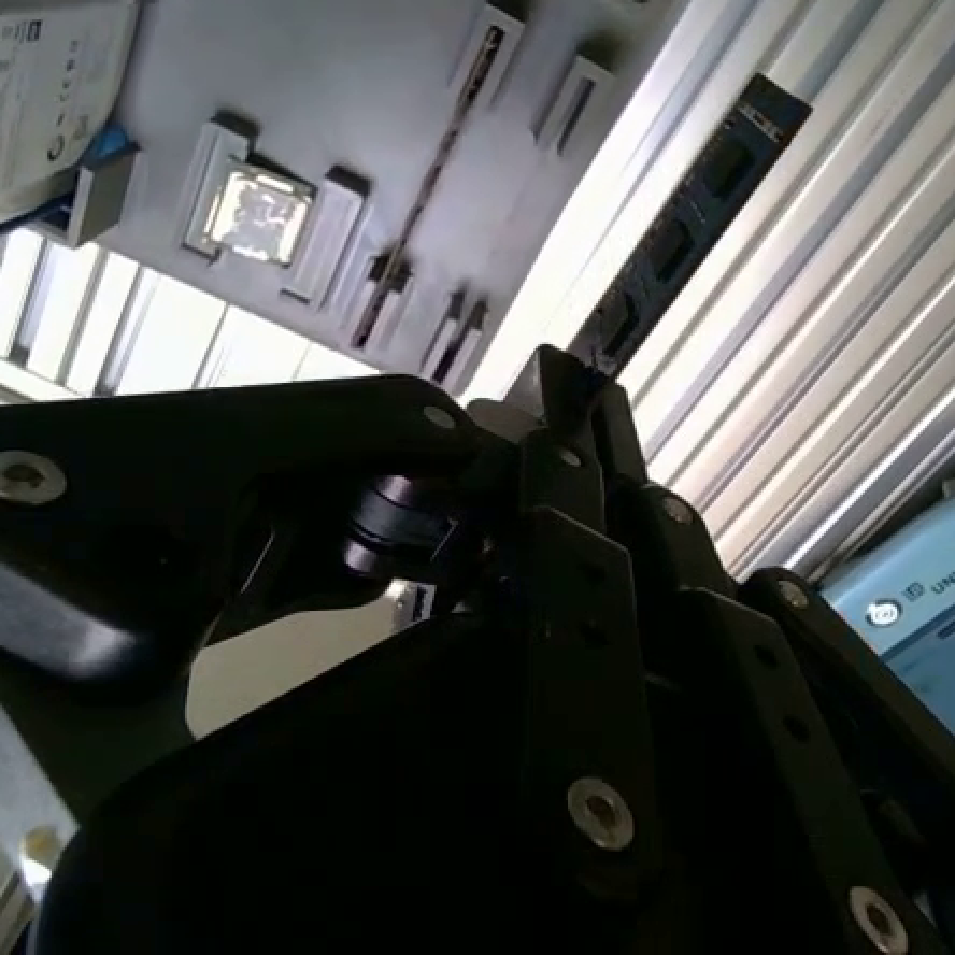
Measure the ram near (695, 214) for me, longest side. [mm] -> approximately 54 mm
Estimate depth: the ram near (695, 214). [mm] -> approximately 138 mm
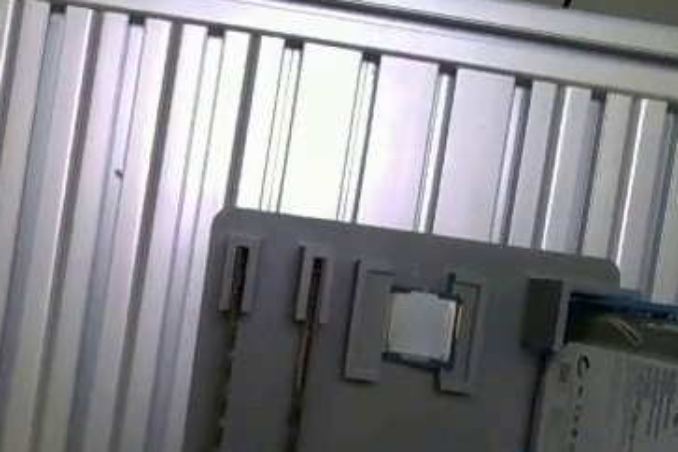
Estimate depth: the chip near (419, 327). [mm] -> approximately 357 mm
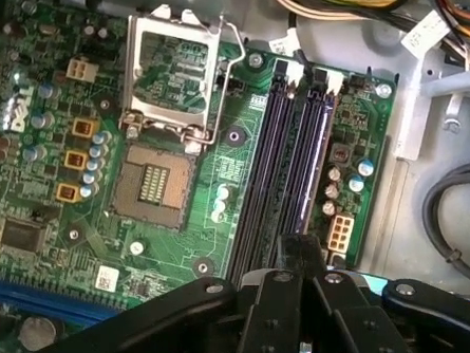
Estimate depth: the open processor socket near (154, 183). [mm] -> approximately 231 mm
